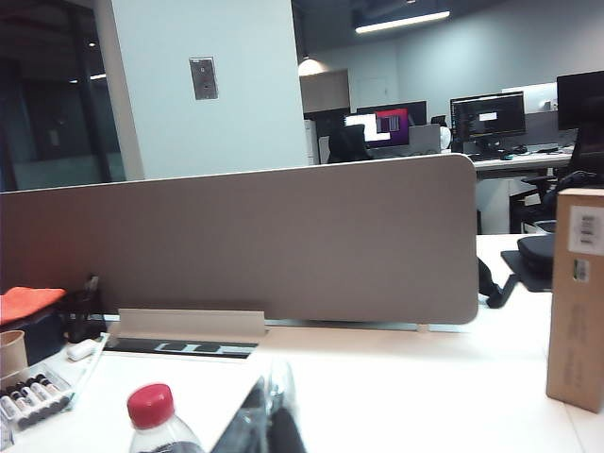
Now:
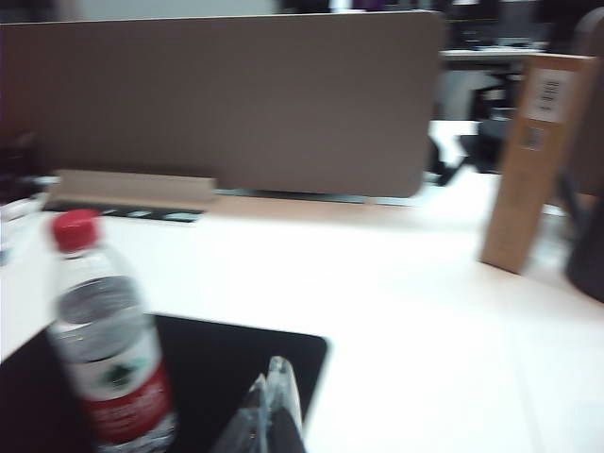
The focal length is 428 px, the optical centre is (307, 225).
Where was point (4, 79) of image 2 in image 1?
[80, 230]
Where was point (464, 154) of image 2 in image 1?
[512, 271]
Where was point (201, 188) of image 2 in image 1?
[254, 321]
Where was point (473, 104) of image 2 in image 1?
[512, 209]
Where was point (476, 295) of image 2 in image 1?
[549, 439]
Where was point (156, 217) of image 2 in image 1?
[210, 352]
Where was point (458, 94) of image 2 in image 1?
[496, 201]
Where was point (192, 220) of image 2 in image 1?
[246, 354]
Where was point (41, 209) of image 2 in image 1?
[103, 348]
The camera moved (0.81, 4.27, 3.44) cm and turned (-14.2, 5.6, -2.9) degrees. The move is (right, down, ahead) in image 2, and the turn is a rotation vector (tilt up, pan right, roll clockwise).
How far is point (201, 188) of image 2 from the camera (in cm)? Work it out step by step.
Same point in image 1: (254, 321)
Lens distortion: small
Corrected for the turn = (254, 321) rotated by (14.2, -5.6, 2.9) degrees = (210, 210)
Shift in y = 210 - 188 = 22 px
Pixels from centre = 210 - 225 = -15 px
Depth = (focal length · move down - pixels from centre · move ahead) / shift = (428 · 4.27 - (-15) · 3.44) / 22 = (1827.56 - (-51.6)) / 22 = 1879.16 / 22 = 85.4 cm
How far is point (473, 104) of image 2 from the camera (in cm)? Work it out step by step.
Same point in image 1: (512, 209)
Lens distortion: small
Corrected for the turn = (512, 209) rotated by (14.2, -5.6, 2.9) degrees = (472, 112)
Shift in y = 112 - 104 = 8 px, too small to triangulate
Estimated depth ≈ 305.4 cm
